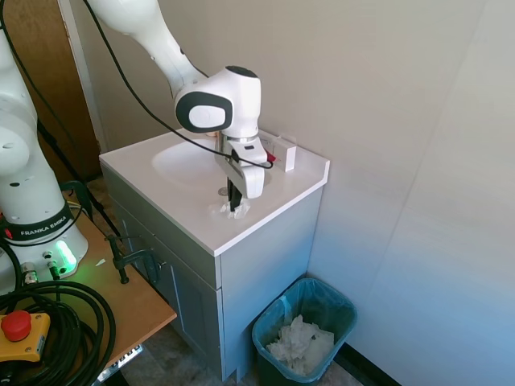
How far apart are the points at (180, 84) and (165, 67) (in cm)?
5.8
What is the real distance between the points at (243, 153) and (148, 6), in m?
0.298
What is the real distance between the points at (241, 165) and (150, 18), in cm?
30.4
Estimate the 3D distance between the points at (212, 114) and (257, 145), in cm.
12.2
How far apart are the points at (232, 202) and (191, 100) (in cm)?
28.5
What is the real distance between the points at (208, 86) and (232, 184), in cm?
24.9
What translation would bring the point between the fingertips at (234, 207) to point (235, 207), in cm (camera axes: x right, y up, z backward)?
0.3, 0.3, 1.3
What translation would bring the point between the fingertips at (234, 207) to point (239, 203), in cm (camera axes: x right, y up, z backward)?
1.3, 1.3, 1.7
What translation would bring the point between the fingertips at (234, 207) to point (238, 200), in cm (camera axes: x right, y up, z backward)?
1.2, 1.9, 2.5
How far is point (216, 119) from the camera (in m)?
0.607
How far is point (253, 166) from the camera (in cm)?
65.6
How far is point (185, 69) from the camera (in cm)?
66.5
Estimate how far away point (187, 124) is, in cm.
60.8
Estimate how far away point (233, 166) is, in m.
0.713
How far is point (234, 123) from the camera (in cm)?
64.0
